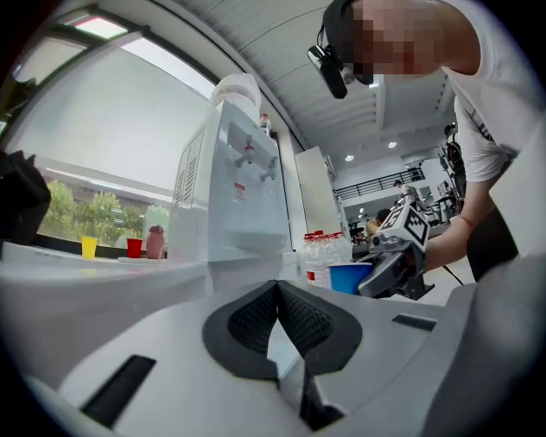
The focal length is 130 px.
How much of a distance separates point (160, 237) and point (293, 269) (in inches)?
39.87

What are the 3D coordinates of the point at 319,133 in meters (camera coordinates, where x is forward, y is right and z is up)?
(2.432, 0.990, 1.834)

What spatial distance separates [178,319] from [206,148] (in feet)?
1.098

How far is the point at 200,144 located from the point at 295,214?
1552 millimetres

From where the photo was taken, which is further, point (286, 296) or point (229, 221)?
point (229, 221)

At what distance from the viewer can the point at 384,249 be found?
0.189 meters

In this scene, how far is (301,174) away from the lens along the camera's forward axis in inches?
70.68

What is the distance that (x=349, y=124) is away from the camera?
2.107 meters

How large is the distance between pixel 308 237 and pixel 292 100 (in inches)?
90.53

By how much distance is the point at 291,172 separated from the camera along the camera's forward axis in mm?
1922

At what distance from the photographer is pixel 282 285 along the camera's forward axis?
0.095m

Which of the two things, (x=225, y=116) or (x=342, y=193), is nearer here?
(x=225, y=116)

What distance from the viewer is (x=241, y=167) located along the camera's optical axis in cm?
35.0

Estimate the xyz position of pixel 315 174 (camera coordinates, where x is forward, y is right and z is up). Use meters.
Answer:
(1.679, 0.580, 0.594)

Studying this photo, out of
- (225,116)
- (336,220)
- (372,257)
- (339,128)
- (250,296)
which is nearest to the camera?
(250,296)

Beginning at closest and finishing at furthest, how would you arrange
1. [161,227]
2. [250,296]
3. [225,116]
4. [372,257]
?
[250,296]
[372,257]
[225,116]
[161,227]

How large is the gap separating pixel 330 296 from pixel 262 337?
0.192 feet

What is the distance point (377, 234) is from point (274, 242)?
22.8 cm

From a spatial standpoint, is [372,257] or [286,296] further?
[372,257]

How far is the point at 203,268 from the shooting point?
0.178 m

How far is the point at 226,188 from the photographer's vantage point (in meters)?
0.292

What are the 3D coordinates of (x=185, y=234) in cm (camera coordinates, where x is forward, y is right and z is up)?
(26.3, -19.8, -3.6)

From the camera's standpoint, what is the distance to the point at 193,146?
34.6cm
